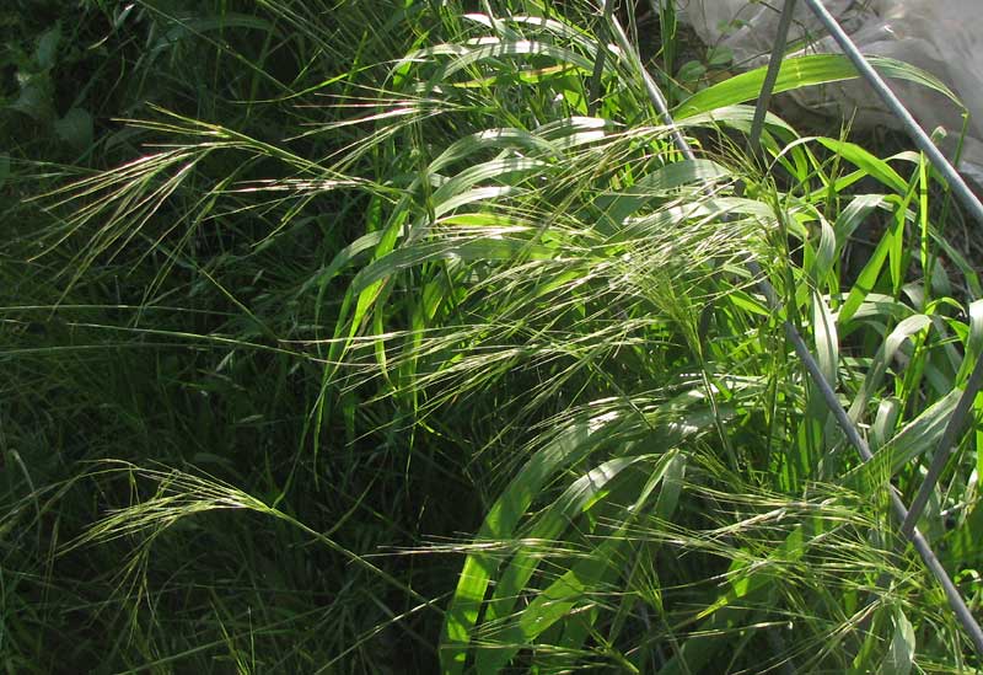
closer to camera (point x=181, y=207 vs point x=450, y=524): Point x=450, y=524.
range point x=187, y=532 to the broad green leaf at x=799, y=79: 0.6 metres.
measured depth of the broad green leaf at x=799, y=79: 1.3 metres.
